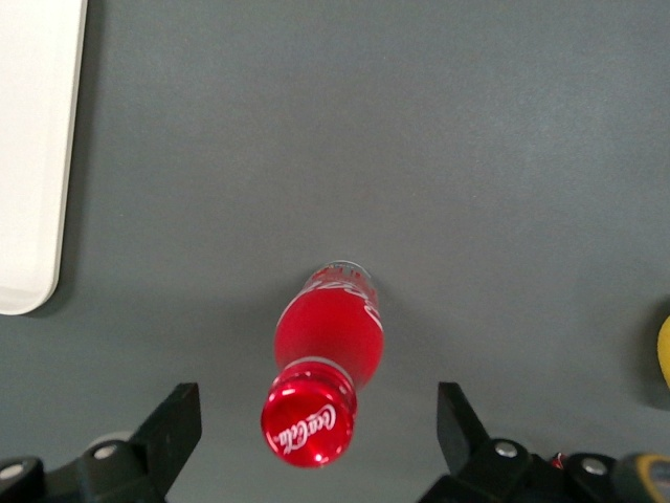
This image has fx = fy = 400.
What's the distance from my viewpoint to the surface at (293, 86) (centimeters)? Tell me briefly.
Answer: Maybe 28.6 cm.
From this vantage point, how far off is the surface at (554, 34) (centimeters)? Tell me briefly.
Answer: About 27.8 cm from the camera.
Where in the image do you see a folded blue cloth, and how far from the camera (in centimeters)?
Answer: This image doesn't seem to have a folded blue cloth in it.
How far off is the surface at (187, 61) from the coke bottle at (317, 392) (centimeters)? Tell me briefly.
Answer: Just about 26.7 cm.
